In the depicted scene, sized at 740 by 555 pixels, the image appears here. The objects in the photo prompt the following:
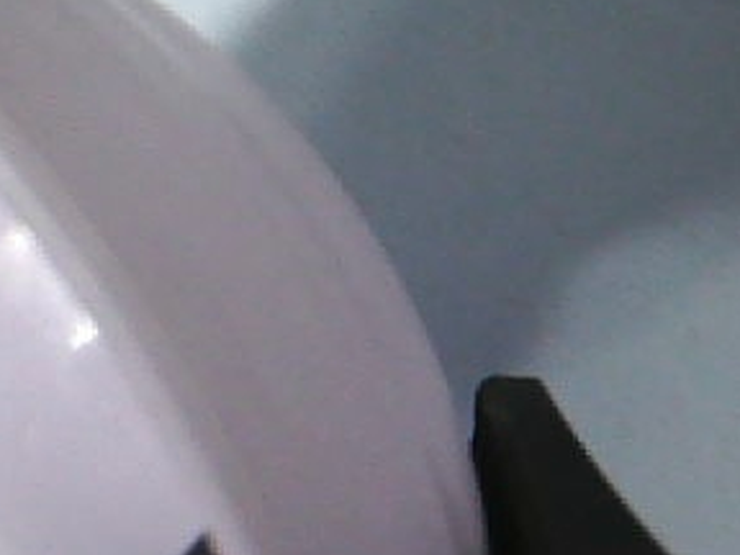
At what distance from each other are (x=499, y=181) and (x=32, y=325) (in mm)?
56

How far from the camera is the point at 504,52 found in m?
0.151

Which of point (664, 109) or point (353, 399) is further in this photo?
point (664, 109)

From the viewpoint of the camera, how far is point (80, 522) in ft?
0.504

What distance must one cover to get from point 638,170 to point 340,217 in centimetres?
5.9

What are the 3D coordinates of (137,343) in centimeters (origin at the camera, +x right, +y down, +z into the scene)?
(-1.2, 0.3, 6.9)

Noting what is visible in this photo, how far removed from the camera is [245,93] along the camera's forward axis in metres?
0.098

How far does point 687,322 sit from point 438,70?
42 mm

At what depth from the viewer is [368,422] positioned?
8.5 centimetres

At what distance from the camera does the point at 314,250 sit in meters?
0.088

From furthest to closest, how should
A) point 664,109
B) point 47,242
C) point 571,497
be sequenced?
point 664,109 → point 571,497 → point 47,242

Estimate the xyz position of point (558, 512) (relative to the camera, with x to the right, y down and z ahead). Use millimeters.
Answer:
(14, 17, 93)

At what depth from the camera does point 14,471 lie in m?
0.155

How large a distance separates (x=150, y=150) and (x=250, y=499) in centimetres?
2.3

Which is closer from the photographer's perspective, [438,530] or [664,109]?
[438,530]

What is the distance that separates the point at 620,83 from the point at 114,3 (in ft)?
0.235

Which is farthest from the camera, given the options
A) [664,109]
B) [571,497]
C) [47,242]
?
[664,109]

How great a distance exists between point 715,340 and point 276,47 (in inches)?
2.57

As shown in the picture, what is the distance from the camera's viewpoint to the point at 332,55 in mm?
159

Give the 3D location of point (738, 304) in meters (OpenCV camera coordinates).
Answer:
(0.041, 0.003, 0.142)

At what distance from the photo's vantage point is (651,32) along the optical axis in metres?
0.143

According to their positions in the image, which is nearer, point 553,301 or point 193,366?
point 193,366

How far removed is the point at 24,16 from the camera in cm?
7.9
